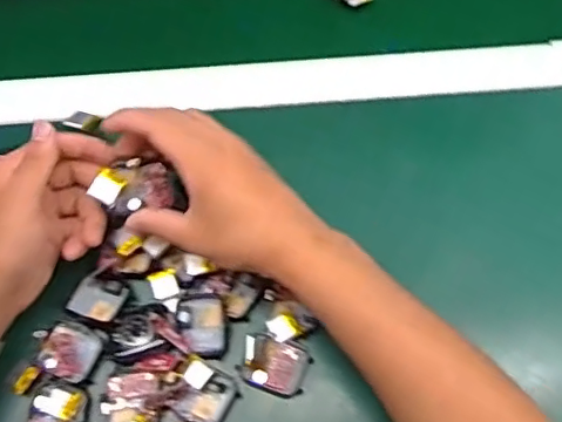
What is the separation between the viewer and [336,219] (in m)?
0.655

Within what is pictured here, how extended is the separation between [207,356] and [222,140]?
15.1 centimetres

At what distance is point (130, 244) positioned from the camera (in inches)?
18.69

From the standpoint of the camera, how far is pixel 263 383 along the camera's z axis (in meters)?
0.449

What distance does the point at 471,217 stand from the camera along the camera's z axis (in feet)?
2.075

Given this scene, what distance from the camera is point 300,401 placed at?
0.453 meters

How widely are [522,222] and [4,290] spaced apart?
448mm

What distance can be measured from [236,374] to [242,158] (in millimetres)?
152

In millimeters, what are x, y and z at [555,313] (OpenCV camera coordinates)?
(250, 93, 606)

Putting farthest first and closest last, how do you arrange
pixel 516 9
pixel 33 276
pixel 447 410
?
pixel 516 9 → pixel 33 276 → pixel 447 410

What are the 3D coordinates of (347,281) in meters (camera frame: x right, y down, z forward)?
(0.040, 0.043, 0.400)

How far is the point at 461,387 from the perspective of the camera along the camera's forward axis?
384 millimetres

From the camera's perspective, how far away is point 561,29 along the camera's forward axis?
1.919ft

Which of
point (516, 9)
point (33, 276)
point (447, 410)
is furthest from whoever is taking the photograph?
point (516, 9)

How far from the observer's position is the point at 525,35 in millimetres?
585

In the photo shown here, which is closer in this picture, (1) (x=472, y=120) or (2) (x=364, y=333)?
(2) (x=364, y=333)

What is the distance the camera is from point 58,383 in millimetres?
447

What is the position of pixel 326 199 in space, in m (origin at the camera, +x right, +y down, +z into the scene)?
(0.044, -0.011, 0.649)

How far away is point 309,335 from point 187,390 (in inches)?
3.67

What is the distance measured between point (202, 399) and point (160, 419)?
31mm

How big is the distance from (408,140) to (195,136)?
0.275 meters

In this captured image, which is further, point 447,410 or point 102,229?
point 102,229

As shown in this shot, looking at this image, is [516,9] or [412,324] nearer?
[412,324]
